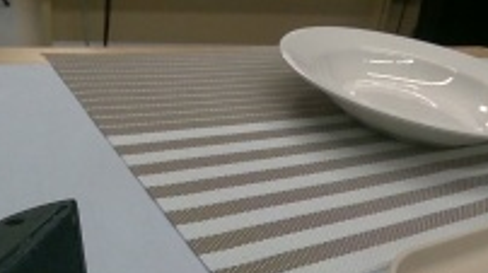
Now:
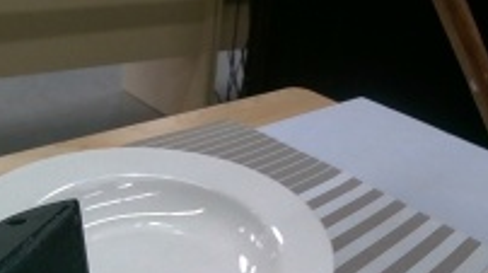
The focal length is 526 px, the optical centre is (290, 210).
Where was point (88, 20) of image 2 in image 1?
[273, 2]
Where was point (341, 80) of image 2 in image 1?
out of view
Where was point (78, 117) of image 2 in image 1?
hidden
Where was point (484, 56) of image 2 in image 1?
moved
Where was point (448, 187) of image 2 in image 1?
out of view
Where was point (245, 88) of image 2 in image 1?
hidden
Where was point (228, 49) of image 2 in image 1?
hidden
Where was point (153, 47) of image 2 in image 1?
hidden
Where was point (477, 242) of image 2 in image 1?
out of view
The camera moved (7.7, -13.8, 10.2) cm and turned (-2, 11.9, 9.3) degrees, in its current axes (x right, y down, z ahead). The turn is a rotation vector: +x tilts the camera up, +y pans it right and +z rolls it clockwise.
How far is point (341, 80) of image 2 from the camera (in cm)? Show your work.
In image 1: out of view, so can't triangulate
Estimated depth ≈ 146.1 cm
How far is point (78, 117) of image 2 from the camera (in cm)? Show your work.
In image 1: hidden, so can't triangulate
Estimated depth ≈ 214.1 cm
